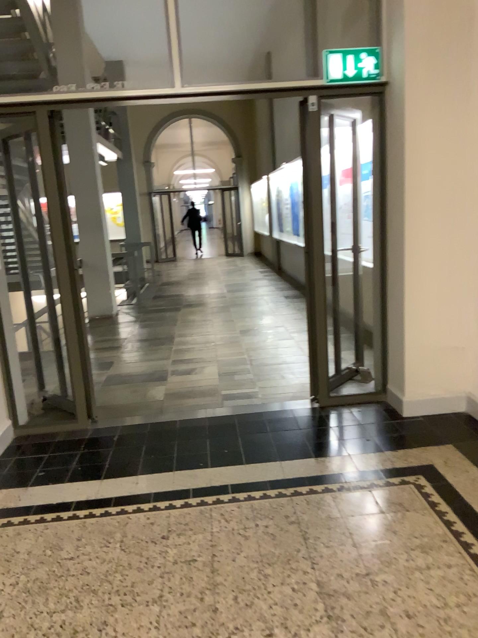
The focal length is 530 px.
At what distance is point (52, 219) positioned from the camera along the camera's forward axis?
11.5 ft

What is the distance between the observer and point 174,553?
2270 millimetres

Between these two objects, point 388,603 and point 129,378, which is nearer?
point 388,603

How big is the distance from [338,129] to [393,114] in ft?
2.30

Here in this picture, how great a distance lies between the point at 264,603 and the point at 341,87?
297 centimetres

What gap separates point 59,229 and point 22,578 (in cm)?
215

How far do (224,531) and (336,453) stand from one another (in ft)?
3.03

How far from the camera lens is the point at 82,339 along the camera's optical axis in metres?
3.61

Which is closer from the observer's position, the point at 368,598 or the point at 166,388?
the point at 368,598

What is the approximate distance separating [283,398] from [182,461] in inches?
44.1

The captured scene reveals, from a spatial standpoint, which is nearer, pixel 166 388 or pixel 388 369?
pixel 388 369

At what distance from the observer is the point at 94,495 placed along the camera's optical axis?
108 inches

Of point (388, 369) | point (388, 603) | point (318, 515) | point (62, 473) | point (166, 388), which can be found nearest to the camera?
point (388, 603)

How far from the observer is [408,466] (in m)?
2.86

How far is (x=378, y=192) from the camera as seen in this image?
377 centimetres

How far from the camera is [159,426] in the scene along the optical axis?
11.9 ft

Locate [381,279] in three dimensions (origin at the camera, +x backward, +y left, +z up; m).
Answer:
(-3.90, -1.04, 0.28)

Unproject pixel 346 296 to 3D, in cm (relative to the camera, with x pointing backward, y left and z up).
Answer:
(-408, -82, 16)

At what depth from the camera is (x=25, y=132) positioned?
377 centimetres

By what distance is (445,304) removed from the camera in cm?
343

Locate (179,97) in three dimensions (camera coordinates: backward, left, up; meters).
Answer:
(-3.37, 0.39, 1.40)

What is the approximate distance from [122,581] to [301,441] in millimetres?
1449

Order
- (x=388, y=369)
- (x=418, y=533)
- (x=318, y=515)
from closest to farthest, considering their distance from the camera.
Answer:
1. (x=418, y=533)
2. (x=318, y=515)
3. (x=388, y=369)
